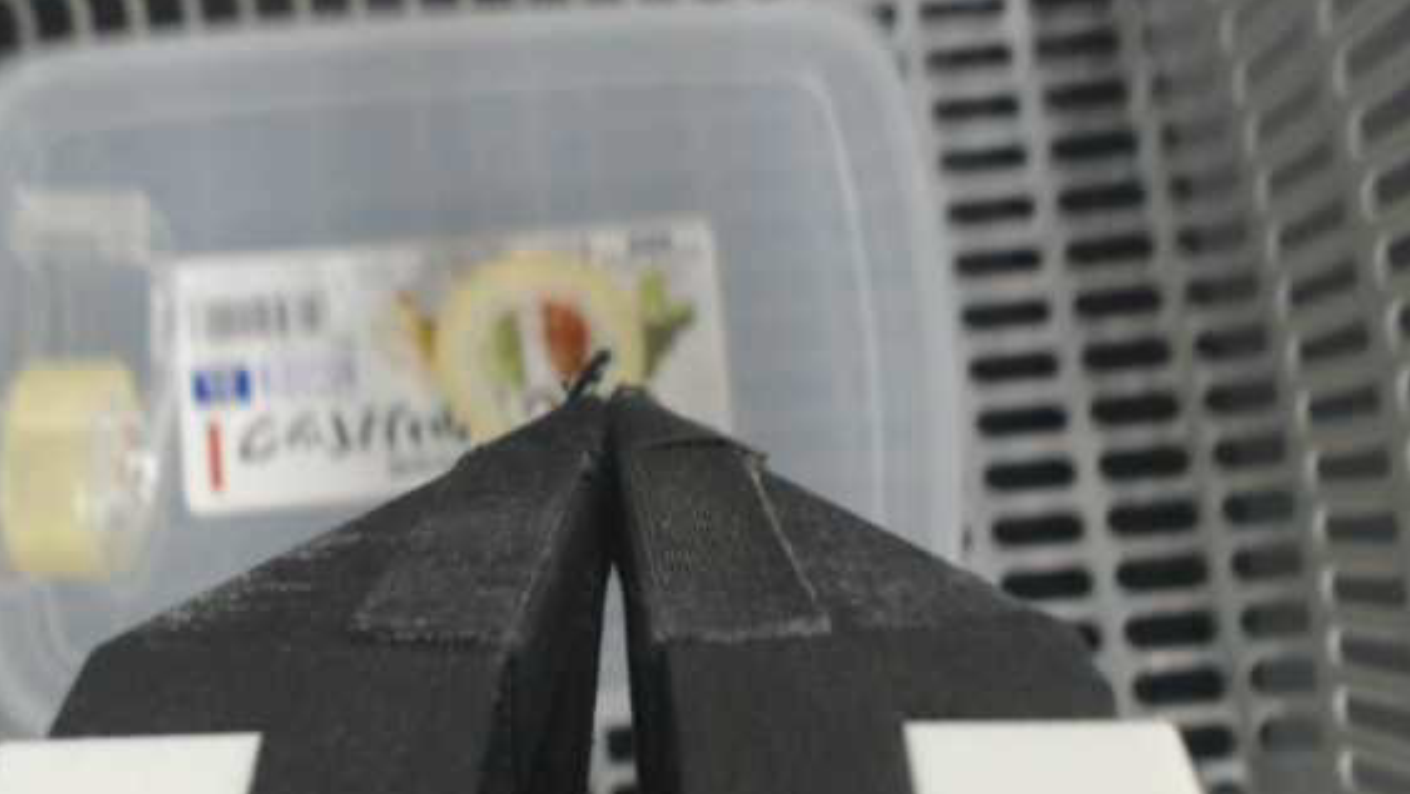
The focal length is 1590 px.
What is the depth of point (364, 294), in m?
0.339
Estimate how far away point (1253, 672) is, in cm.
40.1
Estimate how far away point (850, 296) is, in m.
0.340
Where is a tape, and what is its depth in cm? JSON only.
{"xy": [66, 464], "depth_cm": 29.6}
